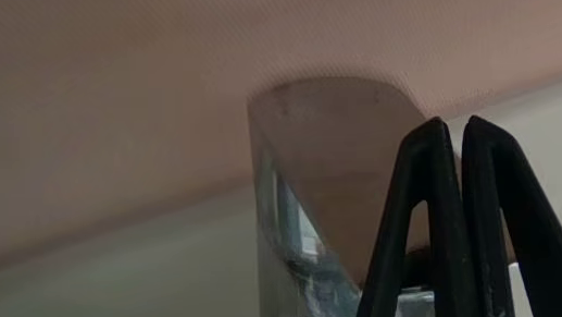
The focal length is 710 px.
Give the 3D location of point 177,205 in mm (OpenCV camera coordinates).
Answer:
(-37, 18, 269)

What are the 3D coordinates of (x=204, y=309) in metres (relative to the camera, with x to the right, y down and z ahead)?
(-0.030, 0.062, 0.294)

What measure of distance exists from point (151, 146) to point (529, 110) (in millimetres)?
173

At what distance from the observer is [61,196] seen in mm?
246

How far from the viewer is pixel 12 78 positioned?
21.4 cm

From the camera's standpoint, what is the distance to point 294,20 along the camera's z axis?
240 millimetres

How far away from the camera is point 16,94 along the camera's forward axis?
0.22 metres

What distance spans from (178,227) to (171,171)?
0.90 inches

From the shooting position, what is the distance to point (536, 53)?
0.30 meters

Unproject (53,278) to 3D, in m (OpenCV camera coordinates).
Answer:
(-0.079, 0.043, 0.261)

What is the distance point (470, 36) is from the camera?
0.28 m

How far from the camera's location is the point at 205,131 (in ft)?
0.83

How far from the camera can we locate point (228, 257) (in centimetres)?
28.2

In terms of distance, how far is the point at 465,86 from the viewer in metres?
0.30
